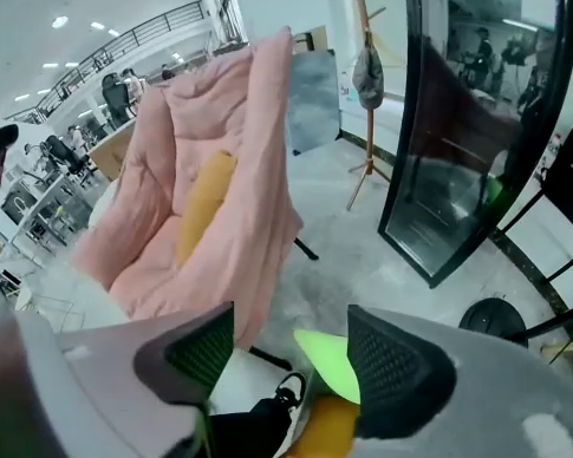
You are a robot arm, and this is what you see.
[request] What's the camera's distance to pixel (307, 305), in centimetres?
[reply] 74.8 centimetres
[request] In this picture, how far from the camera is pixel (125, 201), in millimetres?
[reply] 482 millimetres
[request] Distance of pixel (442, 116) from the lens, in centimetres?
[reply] 31.6 centimetres
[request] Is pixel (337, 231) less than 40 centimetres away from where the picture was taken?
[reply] no
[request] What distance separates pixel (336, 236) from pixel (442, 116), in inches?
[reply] 27.8 inches
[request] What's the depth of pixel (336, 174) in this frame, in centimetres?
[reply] 124.4 centimetres
